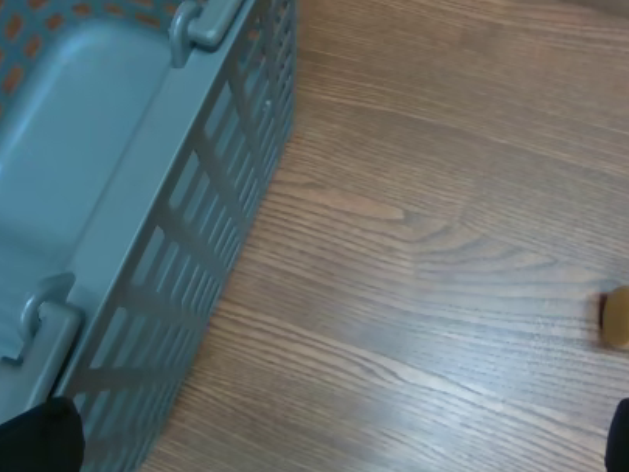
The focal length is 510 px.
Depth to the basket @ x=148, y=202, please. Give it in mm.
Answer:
141 mm
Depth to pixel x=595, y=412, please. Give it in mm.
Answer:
380 mm
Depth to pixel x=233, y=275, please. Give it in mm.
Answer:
427 mm
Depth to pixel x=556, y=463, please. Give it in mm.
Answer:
372 mm
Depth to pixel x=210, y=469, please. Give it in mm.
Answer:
386 mm
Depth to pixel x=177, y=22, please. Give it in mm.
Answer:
155 mm
